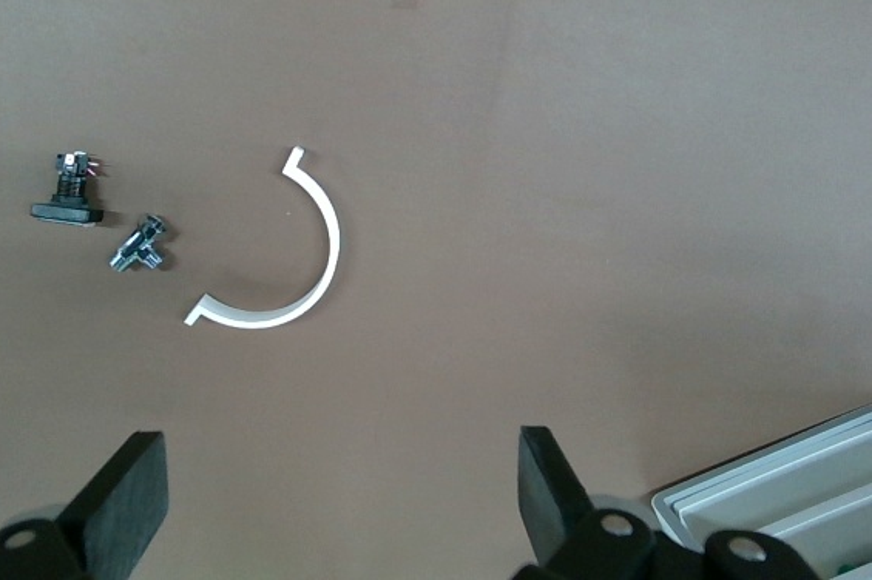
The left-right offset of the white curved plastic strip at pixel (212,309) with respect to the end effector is 0.15 m to the left.
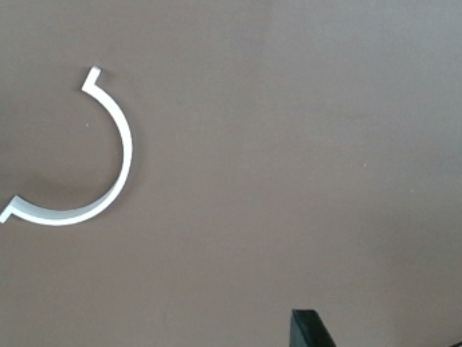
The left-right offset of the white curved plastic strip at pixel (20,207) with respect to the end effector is 0.15 m to the left.
